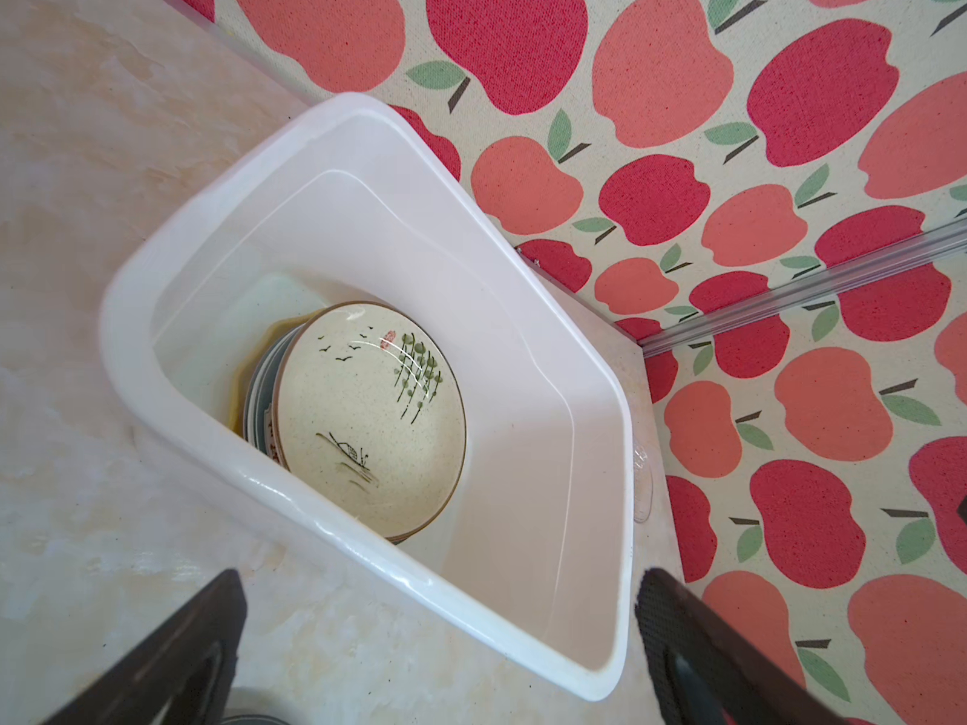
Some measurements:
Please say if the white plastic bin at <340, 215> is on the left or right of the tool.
left
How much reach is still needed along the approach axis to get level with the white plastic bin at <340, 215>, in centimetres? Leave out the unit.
26.0
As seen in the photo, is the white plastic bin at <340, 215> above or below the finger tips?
above
